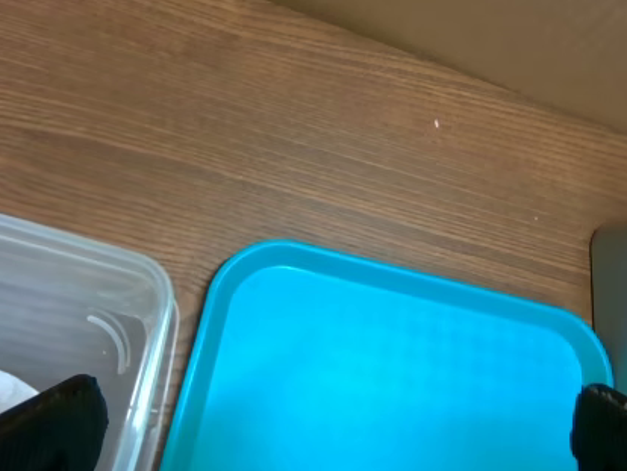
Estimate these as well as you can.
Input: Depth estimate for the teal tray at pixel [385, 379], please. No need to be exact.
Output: 33 centimeters.
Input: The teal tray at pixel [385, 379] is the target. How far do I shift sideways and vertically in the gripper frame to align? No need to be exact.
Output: Right 3 centimeters; down 16 centimeters.
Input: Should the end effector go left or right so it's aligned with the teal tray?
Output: Right.
